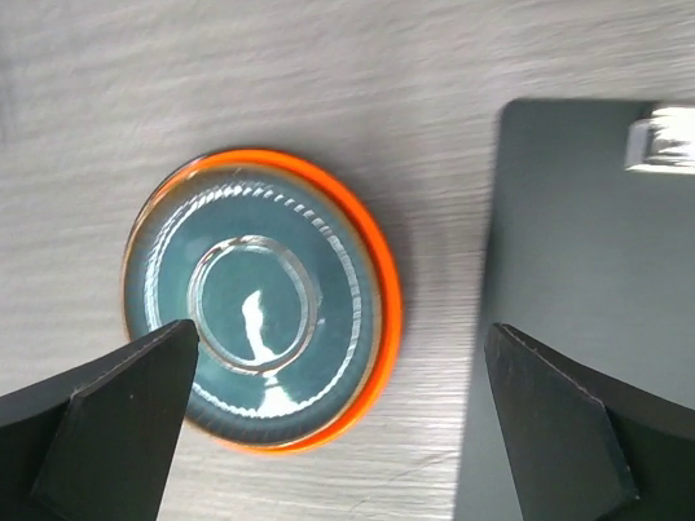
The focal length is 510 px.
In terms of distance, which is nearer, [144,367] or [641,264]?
[144,367]

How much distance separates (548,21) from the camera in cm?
22.7

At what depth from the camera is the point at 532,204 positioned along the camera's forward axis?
23.6 cm

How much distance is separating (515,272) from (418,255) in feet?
0.15

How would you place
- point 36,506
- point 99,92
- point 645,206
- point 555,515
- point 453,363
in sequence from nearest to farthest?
point 36,506
point 555,515
point 645,206
point 453,363
point 99,92

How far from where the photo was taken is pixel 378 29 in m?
0.25

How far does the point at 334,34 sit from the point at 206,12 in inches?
2.92

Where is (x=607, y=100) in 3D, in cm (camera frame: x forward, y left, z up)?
(22.4, -11.5, 7.1)

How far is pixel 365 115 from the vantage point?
25.4 centimetres

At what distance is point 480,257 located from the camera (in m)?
0.25

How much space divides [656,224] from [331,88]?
0.17 m

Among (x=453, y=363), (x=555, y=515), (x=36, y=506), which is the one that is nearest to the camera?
(x=36, y=506)

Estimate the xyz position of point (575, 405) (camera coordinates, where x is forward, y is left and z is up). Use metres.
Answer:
(0.091, -0.041, -0.026)

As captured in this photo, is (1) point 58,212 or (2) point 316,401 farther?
(1) point 58,212

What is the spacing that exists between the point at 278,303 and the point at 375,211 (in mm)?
67

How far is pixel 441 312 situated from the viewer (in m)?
0.25

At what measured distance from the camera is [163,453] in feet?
0.41

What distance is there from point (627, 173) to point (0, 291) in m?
0.38

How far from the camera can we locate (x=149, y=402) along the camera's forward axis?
116 mm

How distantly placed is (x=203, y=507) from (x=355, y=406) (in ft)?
0.44

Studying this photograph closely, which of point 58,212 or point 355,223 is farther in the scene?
point 58,212

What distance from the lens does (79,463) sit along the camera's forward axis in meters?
0.09

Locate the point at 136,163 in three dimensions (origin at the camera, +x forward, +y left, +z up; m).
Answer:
(0.294, 0.122, 0.056)
